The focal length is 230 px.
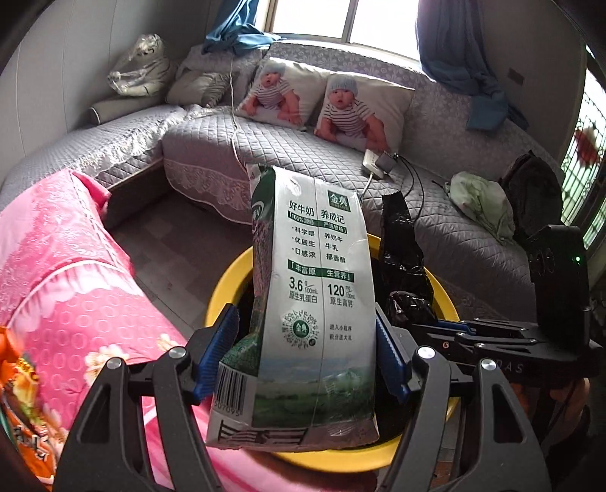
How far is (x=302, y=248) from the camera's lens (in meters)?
0.097

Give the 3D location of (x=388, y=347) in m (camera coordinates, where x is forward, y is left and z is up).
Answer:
(0.080, -0.033, -0.039)

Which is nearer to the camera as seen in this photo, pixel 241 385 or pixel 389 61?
pixel 241 385

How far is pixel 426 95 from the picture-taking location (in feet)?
2.706

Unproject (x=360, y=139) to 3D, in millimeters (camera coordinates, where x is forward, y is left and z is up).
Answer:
(856, -231, 431)

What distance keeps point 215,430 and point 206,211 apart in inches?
44.08

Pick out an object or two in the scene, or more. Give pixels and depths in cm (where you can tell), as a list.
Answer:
- white-and-green milk pouch [318,302]: 8.7 cm
- bag [401,257]: 19.3 cm
- grey quilted sofa [303,159]: 66.3 cm
- orange wrapper [22,397]
- pink flowered cloth [57,284]
- yellow-rimmed bin [227,287]: 20.3 cm

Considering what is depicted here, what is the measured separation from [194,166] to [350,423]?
3.000ft

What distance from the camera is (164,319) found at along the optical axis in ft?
0.755

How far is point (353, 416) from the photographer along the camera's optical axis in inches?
2.94

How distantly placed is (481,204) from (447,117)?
502mm

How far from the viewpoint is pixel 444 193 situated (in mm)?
739

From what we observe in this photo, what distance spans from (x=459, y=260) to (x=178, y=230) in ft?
3.580

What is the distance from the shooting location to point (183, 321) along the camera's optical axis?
675 millimetres

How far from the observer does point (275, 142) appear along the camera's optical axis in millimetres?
748

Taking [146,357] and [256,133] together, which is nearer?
[146,357]

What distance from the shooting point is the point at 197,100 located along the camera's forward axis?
107.4cm

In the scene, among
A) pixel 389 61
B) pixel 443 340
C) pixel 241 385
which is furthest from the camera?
pixel 389 61
